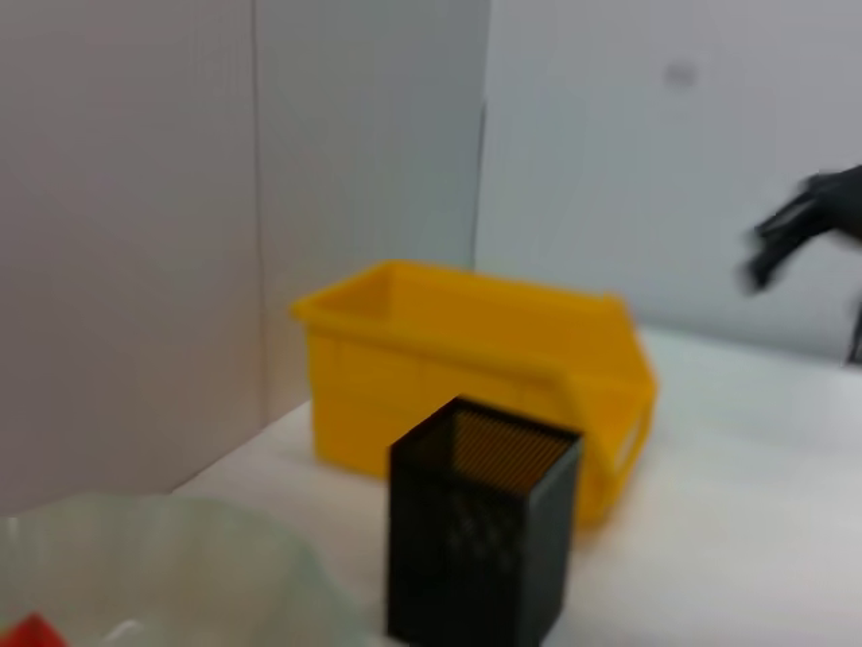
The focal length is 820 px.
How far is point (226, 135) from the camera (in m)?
0.51
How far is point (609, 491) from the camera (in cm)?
47.5
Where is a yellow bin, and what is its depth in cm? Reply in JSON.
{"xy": [408, 336], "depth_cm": 49.4}
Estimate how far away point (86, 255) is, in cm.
43.1
